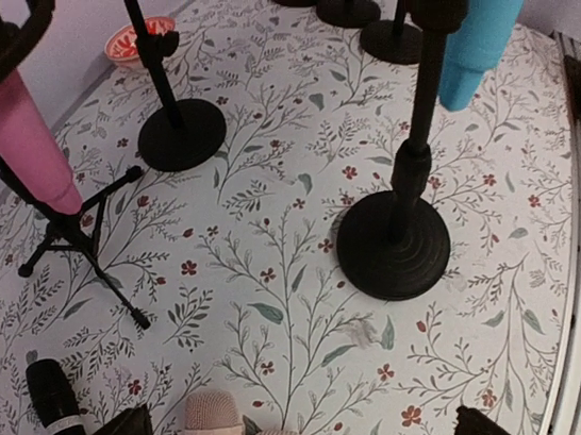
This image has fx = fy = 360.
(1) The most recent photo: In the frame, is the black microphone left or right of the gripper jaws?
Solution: Left.
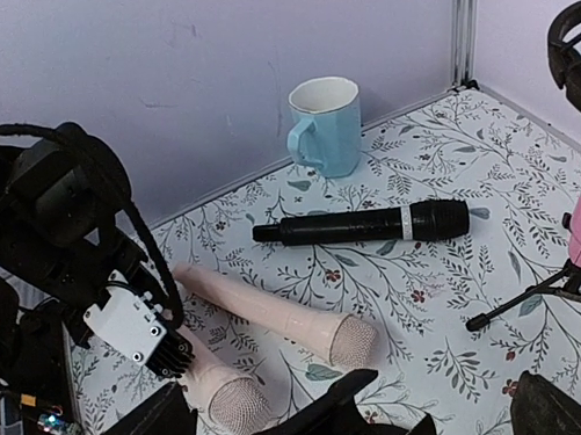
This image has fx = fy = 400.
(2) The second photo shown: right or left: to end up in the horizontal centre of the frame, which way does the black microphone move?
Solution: Left.
